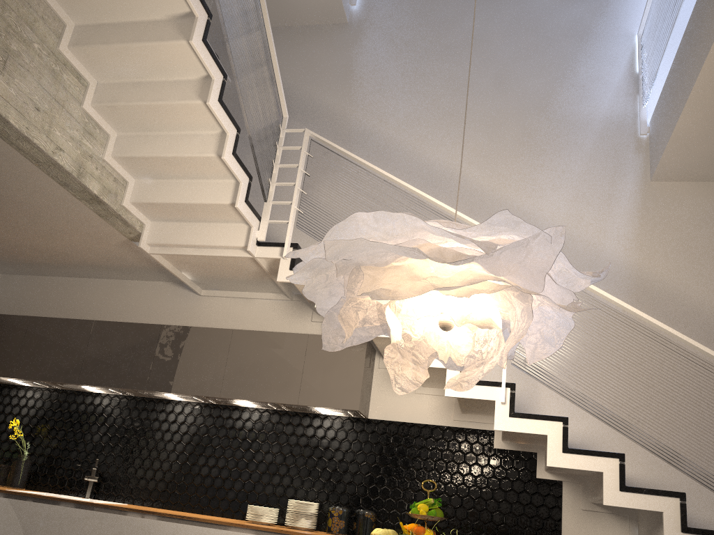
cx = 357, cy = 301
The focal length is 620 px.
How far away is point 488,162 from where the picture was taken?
16.8ft

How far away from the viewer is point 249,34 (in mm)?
3844

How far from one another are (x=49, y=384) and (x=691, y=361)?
15.2ft

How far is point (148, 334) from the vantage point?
4819mm

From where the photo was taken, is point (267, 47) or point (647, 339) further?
point (267, 47)

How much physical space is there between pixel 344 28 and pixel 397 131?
1344 millimetres

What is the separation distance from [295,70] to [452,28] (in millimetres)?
1503

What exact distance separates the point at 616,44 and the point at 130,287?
15.4ft

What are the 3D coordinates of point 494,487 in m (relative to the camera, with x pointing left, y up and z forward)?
(-0.94, -1.28, 4.25)

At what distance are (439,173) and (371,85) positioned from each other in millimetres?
1154

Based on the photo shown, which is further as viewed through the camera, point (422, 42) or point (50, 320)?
point (422, 42)

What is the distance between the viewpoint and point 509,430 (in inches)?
138

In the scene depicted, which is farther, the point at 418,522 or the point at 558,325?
the point at 418,522

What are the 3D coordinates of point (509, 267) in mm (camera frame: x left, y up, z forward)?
(-431, 97, 1745)

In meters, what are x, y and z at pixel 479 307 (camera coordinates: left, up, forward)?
(-0.38, -0.02, 1.94)

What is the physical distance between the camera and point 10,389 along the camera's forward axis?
17.4ft

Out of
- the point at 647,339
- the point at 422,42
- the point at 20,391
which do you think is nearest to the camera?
the point at 647,339

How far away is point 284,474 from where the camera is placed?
180 inches

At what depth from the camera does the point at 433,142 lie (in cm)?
530

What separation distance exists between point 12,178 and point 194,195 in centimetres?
109

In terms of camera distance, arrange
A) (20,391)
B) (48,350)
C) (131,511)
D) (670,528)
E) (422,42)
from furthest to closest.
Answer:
(422,42) > (20,391) > (48,350) > (131,511) > (670,528)

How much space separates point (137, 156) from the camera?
3.92 m

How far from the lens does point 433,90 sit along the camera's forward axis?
549cm
